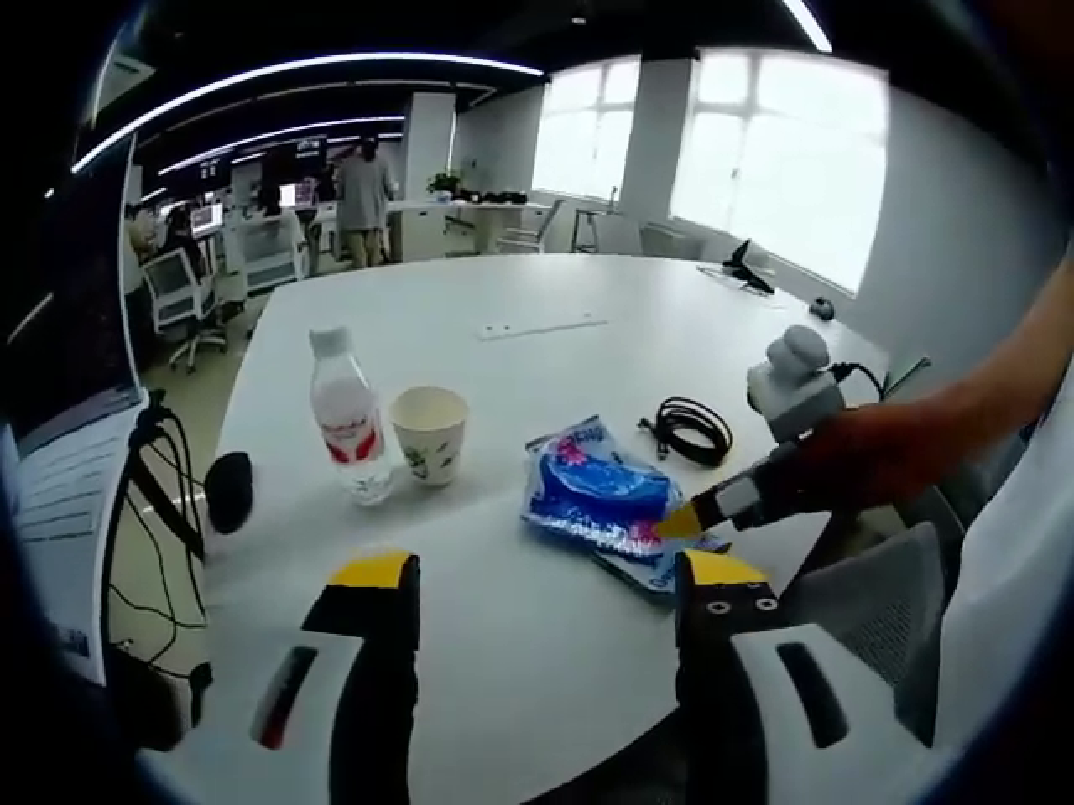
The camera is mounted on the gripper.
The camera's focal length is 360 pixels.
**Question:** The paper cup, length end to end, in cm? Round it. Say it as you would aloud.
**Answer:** nine centimetres

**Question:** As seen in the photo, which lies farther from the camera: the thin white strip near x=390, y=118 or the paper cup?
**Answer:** the thin white strip

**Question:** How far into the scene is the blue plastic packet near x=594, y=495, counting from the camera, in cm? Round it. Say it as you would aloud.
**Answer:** thirty-one centimetres

